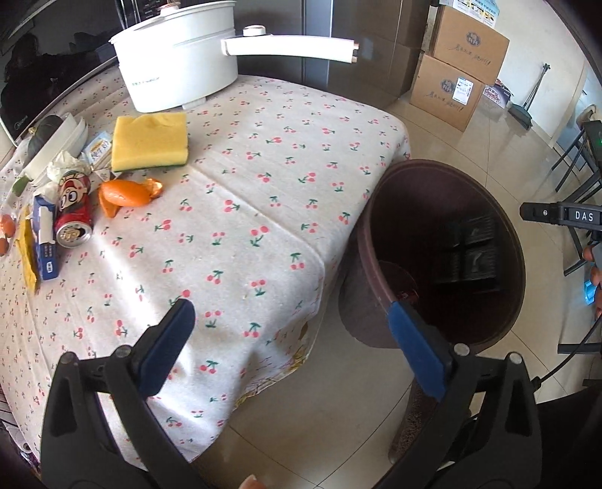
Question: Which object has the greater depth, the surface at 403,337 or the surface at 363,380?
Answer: the surface at 363,380

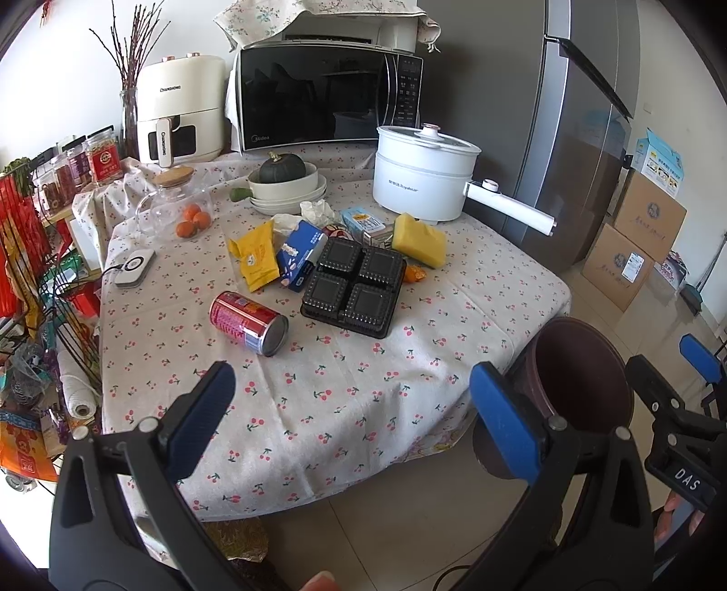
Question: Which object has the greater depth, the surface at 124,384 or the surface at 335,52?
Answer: the surface at 335,52

